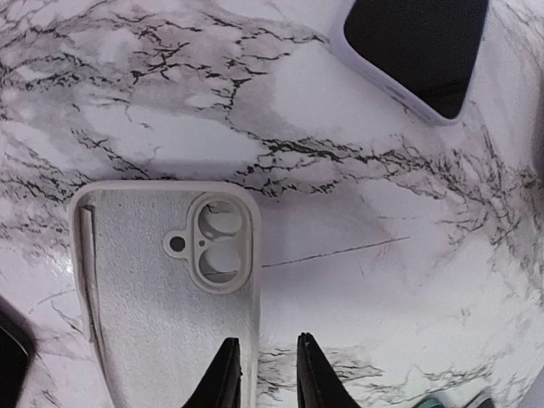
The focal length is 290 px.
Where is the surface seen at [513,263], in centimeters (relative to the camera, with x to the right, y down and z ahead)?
(17.8, 4.4, 15.3)

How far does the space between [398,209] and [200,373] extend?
12.6 centimetres

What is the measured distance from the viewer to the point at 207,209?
115mm

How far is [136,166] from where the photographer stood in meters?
0.11

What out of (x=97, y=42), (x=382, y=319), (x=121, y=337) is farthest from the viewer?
(x=382, y=319)

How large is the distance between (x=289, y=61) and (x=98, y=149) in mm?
86

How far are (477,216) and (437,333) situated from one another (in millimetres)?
76

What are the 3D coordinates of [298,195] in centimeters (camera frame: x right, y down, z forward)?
(1.4, -0.2, 12.0)

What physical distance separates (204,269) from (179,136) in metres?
0.06

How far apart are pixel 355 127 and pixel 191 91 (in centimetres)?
7.0

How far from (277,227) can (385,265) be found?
0.192ft

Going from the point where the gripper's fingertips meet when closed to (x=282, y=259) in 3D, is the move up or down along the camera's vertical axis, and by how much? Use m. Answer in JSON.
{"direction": "up", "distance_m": 0.027}

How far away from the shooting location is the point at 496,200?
0.14 meters

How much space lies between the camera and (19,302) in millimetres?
107

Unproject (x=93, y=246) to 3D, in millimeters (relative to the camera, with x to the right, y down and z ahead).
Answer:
(-73, 19, 110)

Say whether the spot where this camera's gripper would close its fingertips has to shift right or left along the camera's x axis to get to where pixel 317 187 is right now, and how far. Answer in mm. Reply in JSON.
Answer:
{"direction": "right", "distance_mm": 21}

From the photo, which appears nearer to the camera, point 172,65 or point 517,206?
point 172,65

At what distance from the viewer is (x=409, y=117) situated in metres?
0.12

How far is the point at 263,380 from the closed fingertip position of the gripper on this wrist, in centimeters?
5.6

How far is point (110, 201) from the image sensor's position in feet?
0.36

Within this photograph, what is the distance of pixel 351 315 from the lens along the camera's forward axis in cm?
13.4

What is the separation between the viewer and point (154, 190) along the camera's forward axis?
111 millimetres

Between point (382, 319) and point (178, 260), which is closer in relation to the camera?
point (178, 260)

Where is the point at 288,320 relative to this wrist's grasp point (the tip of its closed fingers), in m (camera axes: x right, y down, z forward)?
(0.010, 0.004, 0.035)

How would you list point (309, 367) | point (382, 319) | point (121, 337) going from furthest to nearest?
point (382, 319), point (121, 337), point (309, 367)

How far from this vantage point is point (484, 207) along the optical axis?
139 mm

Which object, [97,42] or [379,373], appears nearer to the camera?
[97,42]
